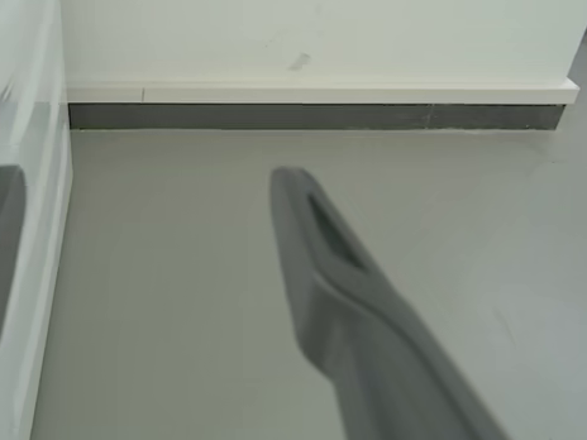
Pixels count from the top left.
- Not the pixel distance, the real one: how far is the spot at pixel (235,194) from the spot at pixel (496,206)?
- 32.0 centimetres.
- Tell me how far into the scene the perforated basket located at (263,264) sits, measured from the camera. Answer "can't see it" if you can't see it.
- can't see it
- Can you tell if the dark skirting strip located at (319,116) is more than 50 centimetres away from the camera? Answer "can't see it" if you can't see it.
- Yes.
- If I'm looking through this camera, how far away is the spot at pixel (162,161)?
- 82.2 centimetres.
